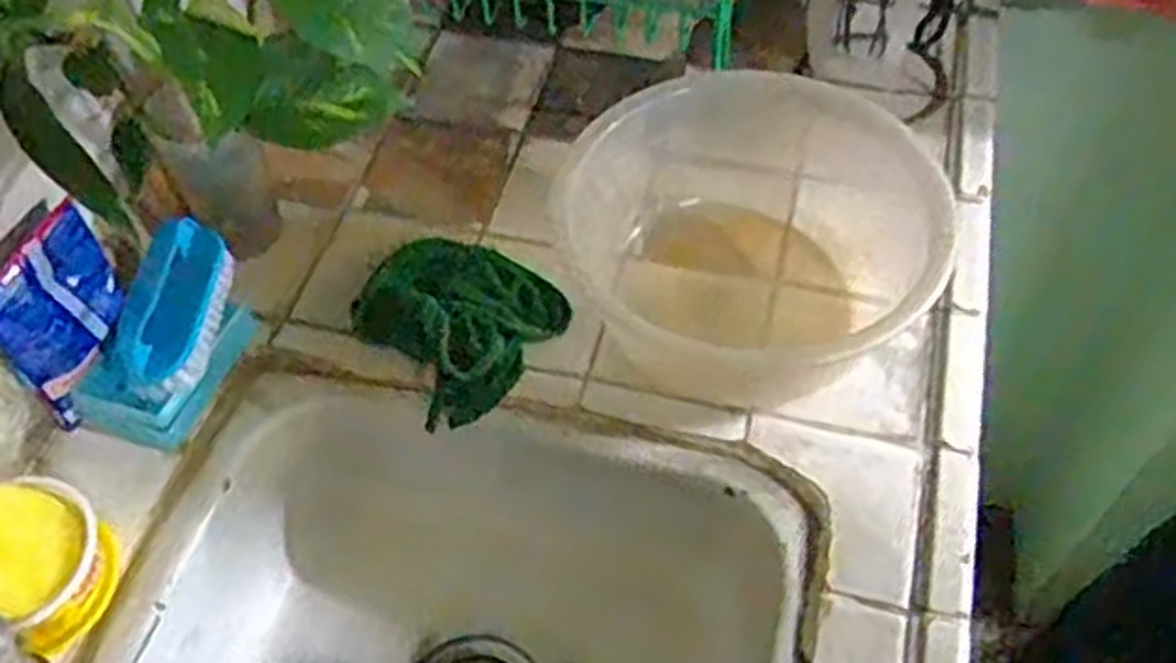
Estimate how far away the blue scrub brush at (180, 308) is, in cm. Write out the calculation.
Edge pixels: (201, 223), (142, 399)
Actual size across the view ≈ 11.9 cm
Size in the image = √((201 − 142)² + (399 − 223)²) = 186 px
Focal length ≈ 1050 px
Depth = focal length × actual size / size in the image = 1050 × 11.9 / 186 = 67.2 cm
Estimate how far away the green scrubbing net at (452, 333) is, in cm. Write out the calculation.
Edge pixels: (555, 286), (424, 429)
Actual size across the view ≈ 13.1 cm
Size in the image = √((555 − 424)² + (429 − 286)²) = 194 px
Depth = focal length × actual size / size in the image = 1050 × 13.1 / 194 = 70.9 cm
